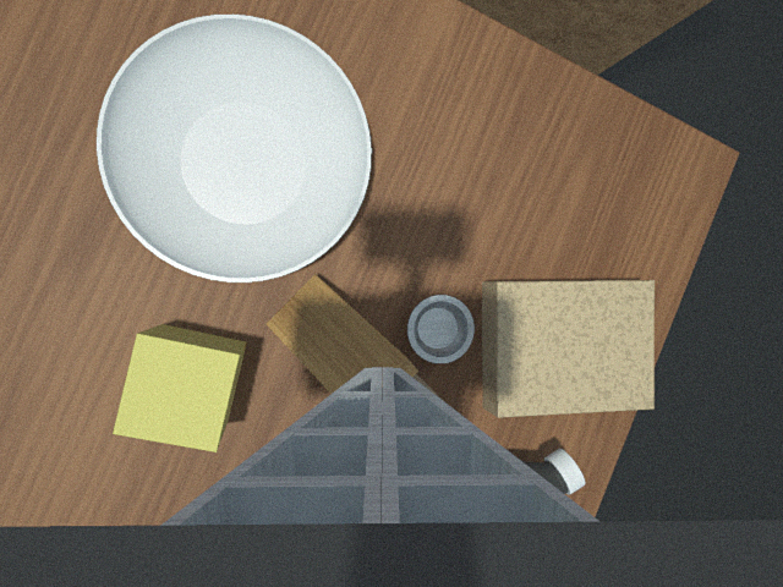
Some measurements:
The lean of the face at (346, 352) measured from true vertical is 49°.
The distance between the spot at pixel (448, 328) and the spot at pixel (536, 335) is 65 mm.
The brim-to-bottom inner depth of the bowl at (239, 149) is 46 mm.
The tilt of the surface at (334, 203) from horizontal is 46°.
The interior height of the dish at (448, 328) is 10 mm.
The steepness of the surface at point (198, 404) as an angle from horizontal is 0°.
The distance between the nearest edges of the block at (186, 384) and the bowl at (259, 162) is 39 mm.
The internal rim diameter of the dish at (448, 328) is 41 mm.
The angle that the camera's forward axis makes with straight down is 11°.
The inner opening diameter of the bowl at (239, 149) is 161 mm.
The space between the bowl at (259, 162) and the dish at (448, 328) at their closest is 82 mm.
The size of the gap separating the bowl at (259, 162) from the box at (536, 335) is 113 mm.
